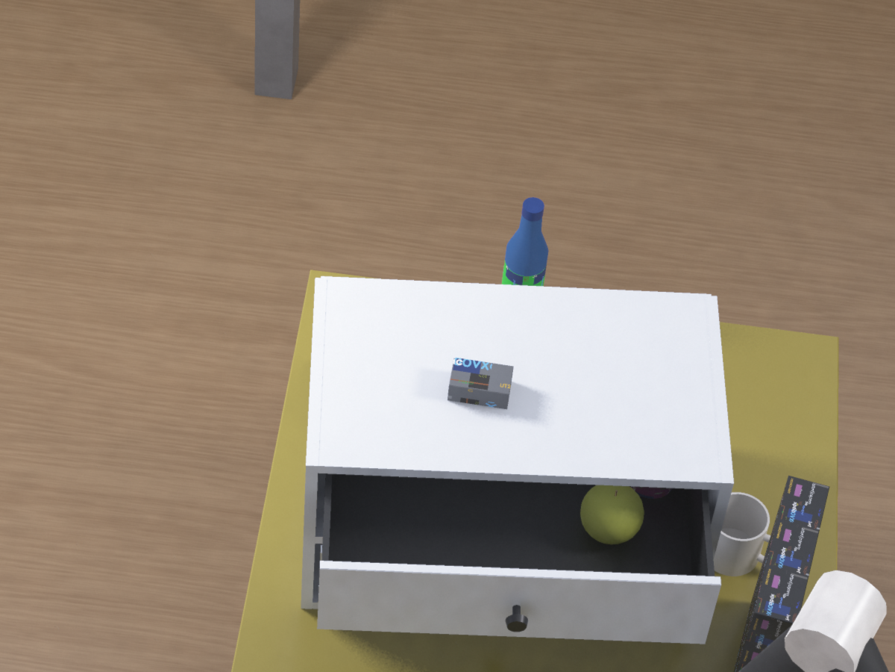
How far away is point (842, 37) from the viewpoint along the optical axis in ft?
15.948

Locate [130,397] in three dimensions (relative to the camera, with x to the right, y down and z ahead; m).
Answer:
(-0.549, 0.107, 4.155)

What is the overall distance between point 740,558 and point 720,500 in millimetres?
258

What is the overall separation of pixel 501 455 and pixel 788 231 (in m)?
1.698

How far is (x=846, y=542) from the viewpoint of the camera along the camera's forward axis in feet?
13.319

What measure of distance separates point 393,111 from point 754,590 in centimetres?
172.7

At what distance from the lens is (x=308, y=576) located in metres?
3.103

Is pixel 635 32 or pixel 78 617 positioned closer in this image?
pixel 78 617

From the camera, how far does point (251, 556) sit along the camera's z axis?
155.95 inches

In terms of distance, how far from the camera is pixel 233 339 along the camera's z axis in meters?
4.253

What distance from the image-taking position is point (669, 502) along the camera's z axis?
10.177 feet

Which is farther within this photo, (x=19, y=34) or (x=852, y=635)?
(x=19, y=34)

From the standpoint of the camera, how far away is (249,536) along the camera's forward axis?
398.6 centimetres

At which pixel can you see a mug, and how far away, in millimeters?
[741, 535], 3277 millimeters

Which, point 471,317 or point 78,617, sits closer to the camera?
point 471,317

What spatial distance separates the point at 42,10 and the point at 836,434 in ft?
6.784

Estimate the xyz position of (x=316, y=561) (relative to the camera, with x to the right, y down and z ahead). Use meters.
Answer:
(-0.174, 0.299, 3.191)

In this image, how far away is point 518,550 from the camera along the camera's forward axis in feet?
9.966
